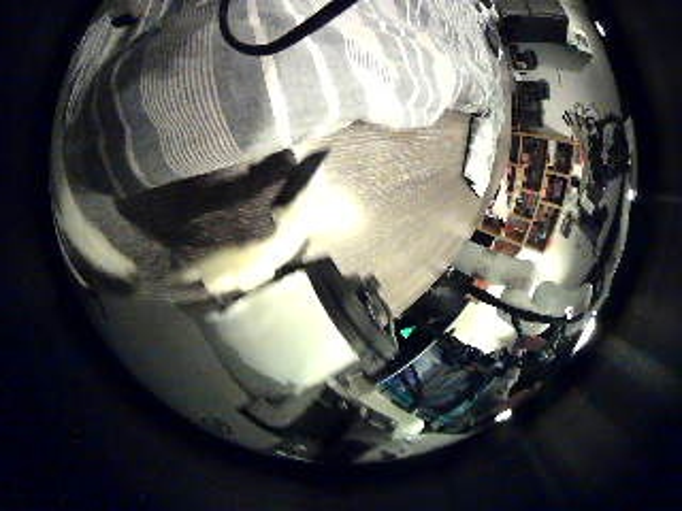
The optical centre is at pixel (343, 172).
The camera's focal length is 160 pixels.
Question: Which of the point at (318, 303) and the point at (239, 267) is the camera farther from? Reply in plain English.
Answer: The point at (318, 303).

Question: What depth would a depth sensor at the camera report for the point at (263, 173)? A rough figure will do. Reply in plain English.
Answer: Looks like 7 cm.

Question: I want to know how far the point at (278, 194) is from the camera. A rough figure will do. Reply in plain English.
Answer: Depth: 7 cm.

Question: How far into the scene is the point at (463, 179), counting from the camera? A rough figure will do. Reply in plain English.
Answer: Somewhere near 19 cm.

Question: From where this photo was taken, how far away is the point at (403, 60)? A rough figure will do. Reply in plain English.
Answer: The point at (403, 60) sits about 6 cm away.

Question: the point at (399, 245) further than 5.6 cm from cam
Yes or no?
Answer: yes

